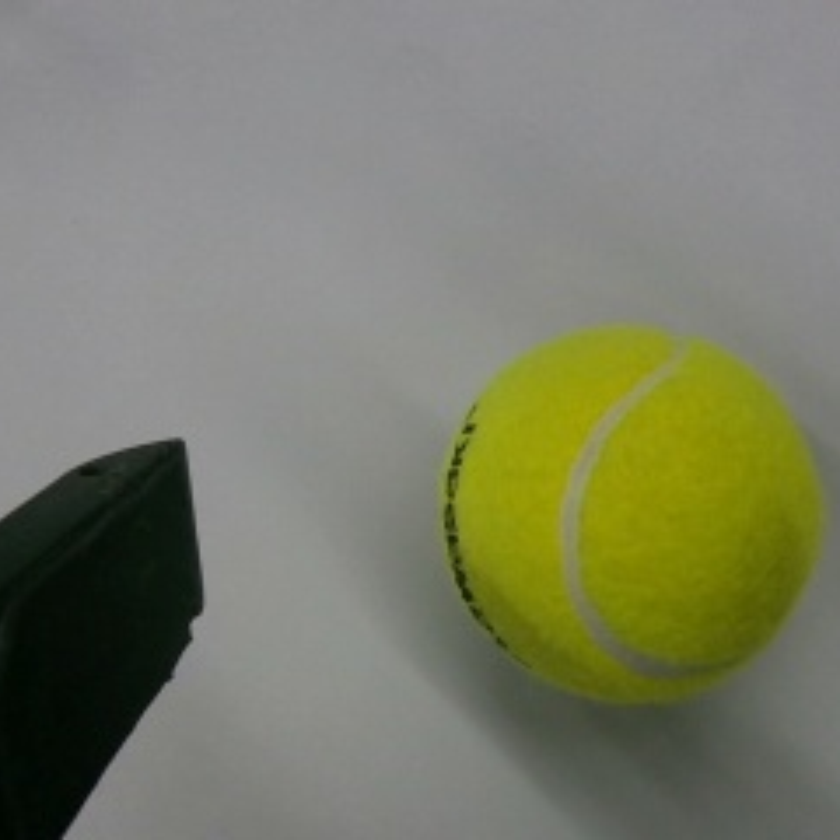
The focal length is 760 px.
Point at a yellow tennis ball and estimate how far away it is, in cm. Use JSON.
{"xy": [635, 512], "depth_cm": 10.7}
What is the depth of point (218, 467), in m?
0.183
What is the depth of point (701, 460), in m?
0.109
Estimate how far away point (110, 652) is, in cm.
7.1
